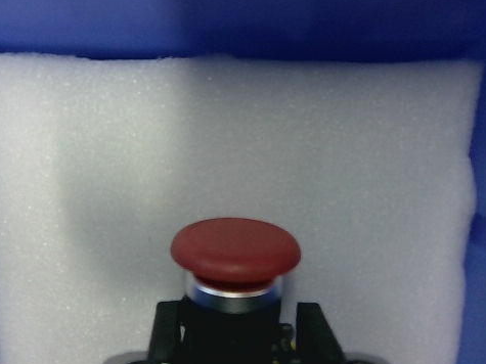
will need to grip the red cap, how wide is it
Options: 9.3cm | 14.7cm | 5.8cm | 3.7cm
Answer: 3.7cm
